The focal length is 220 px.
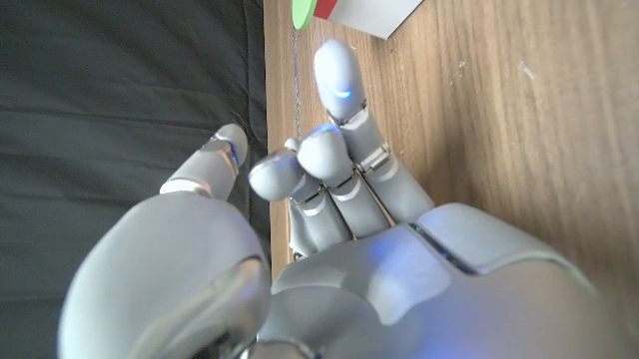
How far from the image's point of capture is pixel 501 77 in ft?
0.38

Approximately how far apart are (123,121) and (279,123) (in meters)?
0.39

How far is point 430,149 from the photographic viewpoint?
0.502 feet

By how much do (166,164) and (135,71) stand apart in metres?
0.23

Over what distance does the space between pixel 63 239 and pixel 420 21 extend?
75.5cm

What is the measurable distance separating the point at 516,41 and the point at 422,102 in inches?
2.18

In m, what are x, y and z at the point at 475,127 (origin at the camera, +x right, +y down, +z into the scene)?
(0.092, -0.030, 0.127)

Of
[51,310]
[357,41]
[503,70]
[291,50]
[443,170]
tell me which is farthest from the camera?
[51,310]

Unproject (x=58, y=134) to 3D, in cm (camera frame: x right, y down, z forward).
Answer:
(-58.3, -10.7, 50.6)

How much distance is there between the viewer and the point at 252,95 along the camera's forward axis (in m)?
0.66

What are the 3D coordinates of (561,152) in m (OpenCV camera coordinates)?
(0.106, -0.013, 0.095)

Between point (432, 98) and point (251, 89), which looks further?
point (251, 89)

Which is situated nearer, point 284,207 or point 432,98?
point 432,98

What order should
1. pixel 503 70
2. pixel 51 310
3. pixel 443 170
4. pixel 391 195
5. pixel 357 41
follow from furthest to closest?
pixel 51 310, pixel 357 41, pixel 443 170, pixel 503 70, pixel 391 195

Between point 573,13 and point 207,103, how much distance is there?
2.218ft

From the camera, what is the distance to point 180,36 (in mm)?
604

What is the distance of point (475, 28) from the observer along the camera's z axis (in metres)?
0.13

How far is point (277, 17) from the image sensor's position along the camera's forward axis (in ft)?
1.75

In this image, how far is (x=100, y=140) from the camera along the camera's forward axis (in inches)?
20.88

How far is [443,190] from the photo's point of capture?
5.71 inches

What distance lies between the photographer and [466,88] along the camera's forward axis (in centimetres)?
13.1

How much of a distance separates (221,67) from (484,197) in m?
0.70

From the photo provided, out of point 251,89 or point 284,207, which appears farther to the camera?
point 251,89
